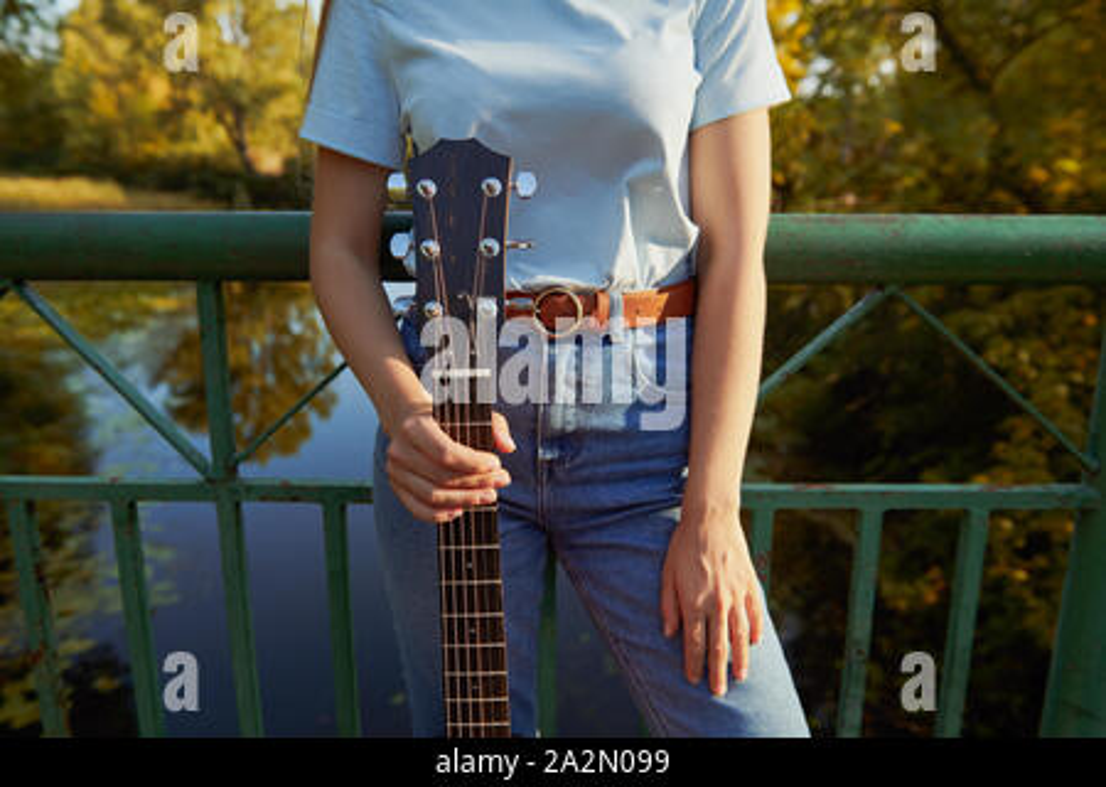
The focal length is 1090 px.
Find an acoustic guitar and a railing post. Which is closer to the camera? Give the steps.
Acoustic guitar: at (463, 399), depth ≈ 81.8 cm
Railing post: at (227, 502), depth ≈ 109.3 cm
Comparison: 81.8 < 109.3
Answer: acoustic guitar
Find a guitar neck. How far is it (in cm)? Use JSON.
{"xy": [473, 601], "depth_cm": 86.3}
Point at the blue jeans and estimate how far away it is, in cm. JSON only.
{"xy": [591, 534], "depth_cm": 86.8}
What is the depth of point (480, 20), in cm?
79.4
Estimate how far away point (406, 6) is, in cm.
80.0
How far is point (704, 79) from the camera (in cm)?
81.4
